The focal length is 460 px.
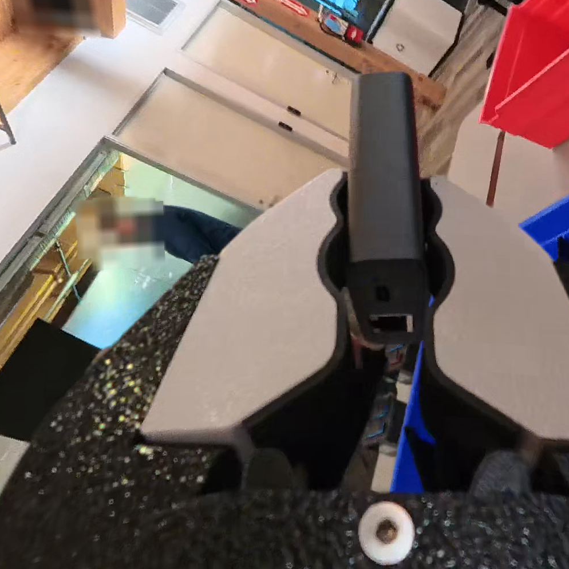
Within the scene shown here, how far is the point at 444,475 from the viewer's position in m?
0.374

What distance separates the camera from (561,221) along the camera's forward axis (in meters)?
0.302

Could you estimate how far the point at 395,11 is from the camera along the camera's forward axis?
13.029ft

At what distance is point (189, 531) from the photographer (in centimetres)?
5.7

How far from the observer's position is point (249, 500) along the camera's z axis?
0.059 metres

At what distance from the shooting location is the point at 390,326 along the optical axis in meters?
0.109

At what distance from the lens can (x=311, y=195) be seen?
113mm

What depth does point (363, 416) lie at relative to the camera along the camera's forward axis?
0.581m
